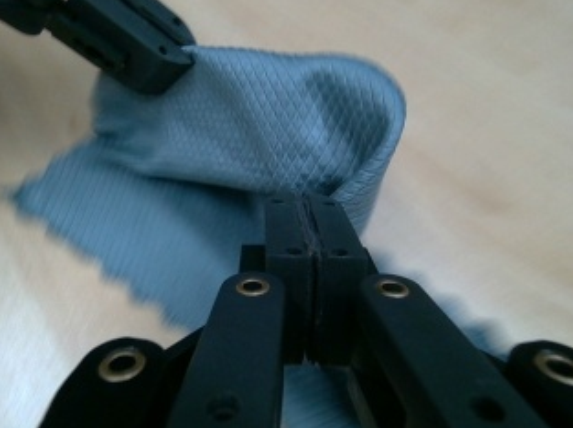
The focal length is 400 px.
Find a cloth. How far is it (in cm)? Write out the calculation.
Location: (271, 123)
Opposite edges: (131, 287), (304, 56)
Apparent span = sqrt((304 - 131)^2 + (287 - 56)^2) = 289 px
Actual span ≈ 10.3 cm
Distance from the camera = focal length * actual span / apparent span = 400 * 10.3 / 289 = 14.3 cm
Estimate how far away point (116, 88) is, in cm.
15.6
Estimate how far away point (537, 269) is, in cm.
16.7
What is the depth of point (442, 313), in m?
0.065
